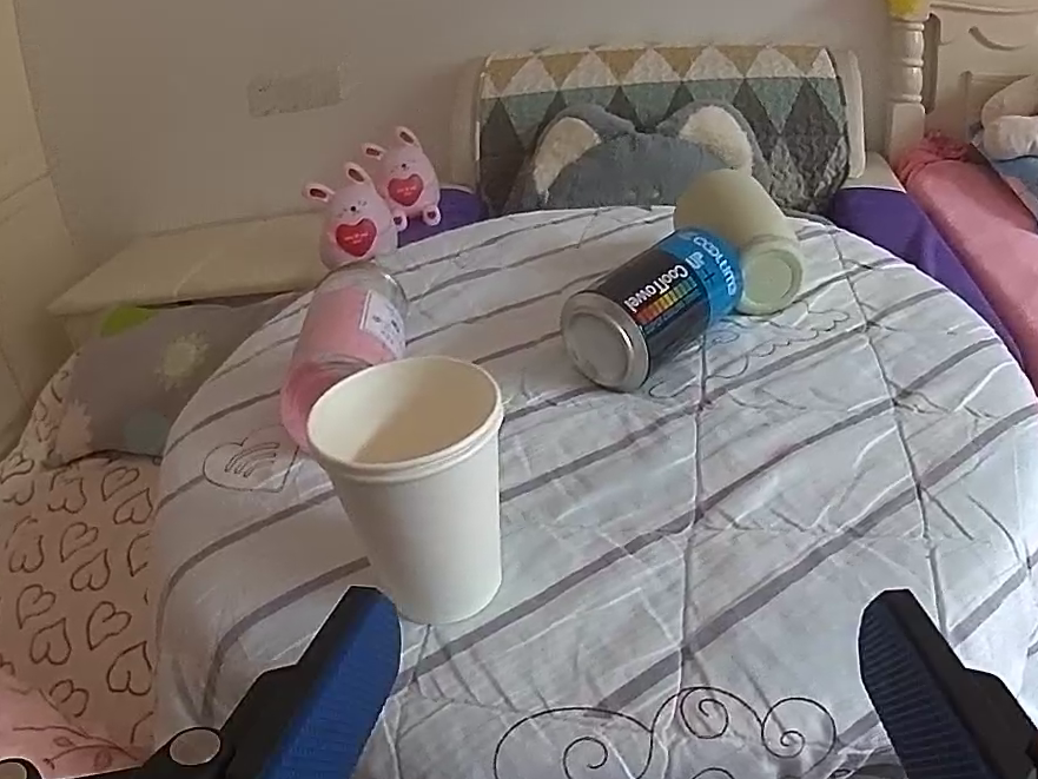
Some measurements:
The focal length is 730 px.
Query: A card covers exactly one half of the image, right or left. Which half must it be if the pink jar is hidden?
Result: Left
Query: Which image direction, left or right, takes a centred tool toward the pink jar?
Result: Left
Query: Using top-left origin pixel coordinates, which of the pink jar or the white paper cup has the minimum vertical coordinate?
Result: The pink jar
